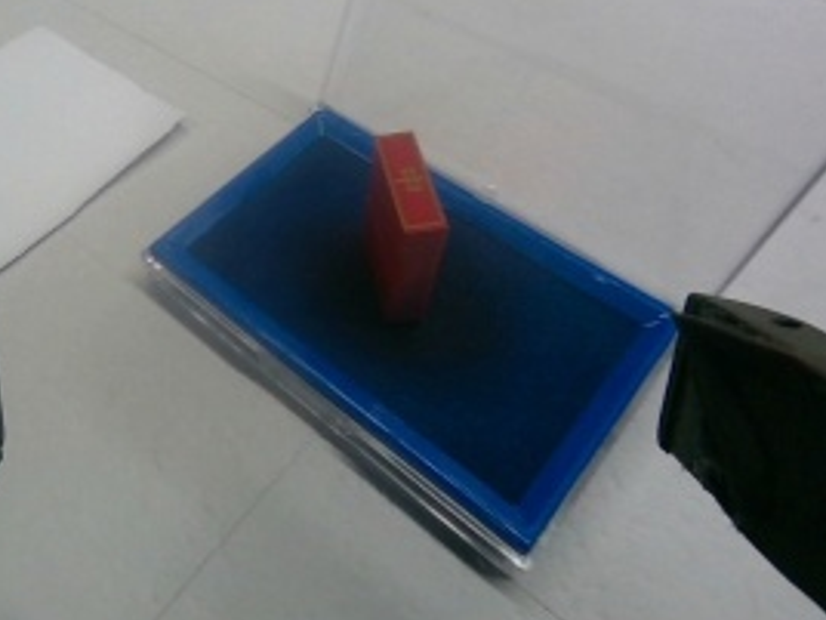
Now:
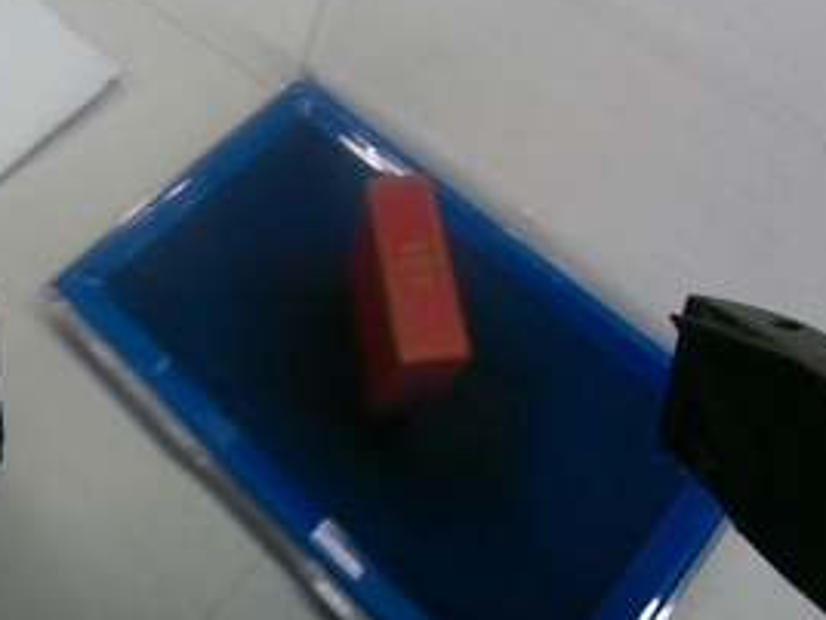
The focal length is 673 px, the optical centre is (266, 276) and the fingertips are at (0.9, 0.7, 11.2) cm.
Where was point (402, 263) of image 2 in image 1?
[400, 179]
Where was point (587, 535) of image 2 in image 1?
[552, 389]
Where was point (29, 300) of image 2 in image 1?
[125, 271]
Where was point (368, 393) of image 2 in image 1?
[384, 297]
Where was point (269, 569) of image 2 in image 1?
[321, 443]
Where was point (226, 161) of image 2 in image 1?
[269, 165]
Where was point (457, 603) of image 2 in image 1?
[464, 440]
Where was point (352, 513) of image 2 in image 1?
[382, 385]
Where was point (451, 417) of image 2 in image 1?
[447, 319]
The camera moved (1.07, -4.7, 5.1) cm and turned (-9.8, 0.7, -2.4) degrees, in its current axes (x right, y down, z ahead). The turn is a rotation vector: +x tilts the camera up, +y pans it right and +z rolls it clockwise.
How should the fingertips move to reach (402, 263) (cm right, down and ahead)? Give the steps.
In image 1: (400, 179)
Lens distortion: small
With the camera's turn undone = (400, 179) rotated by (9.8, -0.7, 2.4) degrees = (403, 64)
Shift in y = 64 - 263 = -199 px
Pixels from centre = 64 - 276 = -212 px
Depth = (focal length * move down - pixels from centre * move ahead) / shift = (673 * (-4.7) - (-212) * 5.1) / (-199) = (-3163.1 - (-1081.2)) / (-199) = -2081.9 / (-199) = 10.5 cm
Right of the camera = (x - centre x) * depth / focal length = (402 - 266) * 10.5 / 673 = 2.1 cm
Down from the camera = (y - centre y) * depth / focal length = (263 - 276) * 10.5 / 673 = -0.2 cm
Offset = (right, down, depth) - fingertips = (2.1, -0.2, 10.5) - (0.9, 0.7, 11.2) = (1.2, -0.9, -0.7) cm
Between the fingers? maybe
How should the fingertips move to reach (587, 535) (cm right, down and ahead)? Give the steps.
In image 1: (552, 389)
Lens distortion: small
With the camera's turn undone = (552, 389) rotated by (9.8, -0.7, 2.4) degrees = (536, 284)
Shift in y = 284 - 535 = -251 px
Pixels from centre = 284 - 276 = 8 px
Depth = (focal length * move down - pixels from centre * move ahead) / shift = (673 * (-4.7) - 8 * 5.1) / (-251) = (-3163.1 - 40.8) / (-251) = -3203.9 / (-251) = 12.8 cm
Right of the camera = (x - centre x) * depth / focal length = (587 - 266) * 12.8 / 673 = 6.1 cm
Down from the camera = (y - centre y) * depth / focal length = (535 - 276) * 12.8 / 673 = 4.9 cm
Offset = (right, down, depth) - fingertips = (6.1, 4.9, 12.8) - (0.9, 0.7, 11.2) = (5.2, 4.2, 1.6) cm
Between the fingers? no
